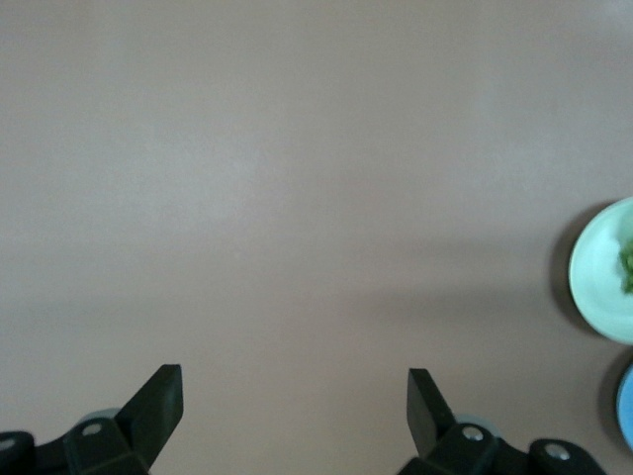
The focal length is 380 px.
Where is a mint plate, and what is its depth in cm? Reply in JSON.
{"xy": [597, 272], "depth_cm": 51.9}
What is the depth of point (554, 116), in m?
0.513
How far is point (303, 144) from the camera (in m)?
0.523
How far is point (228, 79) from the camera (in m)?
0.518
